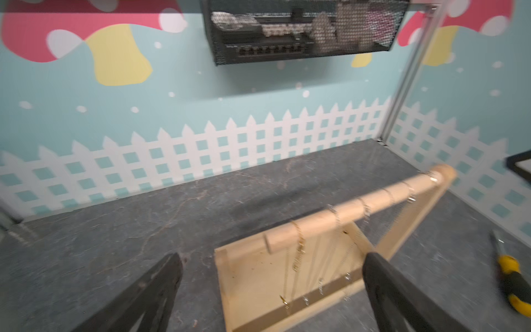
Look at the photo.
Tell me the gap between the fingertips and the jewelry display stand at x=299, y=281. 31.5 centimetres
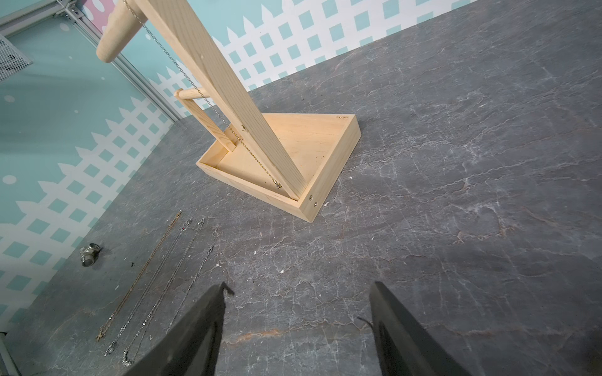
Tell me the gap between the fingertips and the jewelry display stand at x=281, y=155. 14.4 centimetres
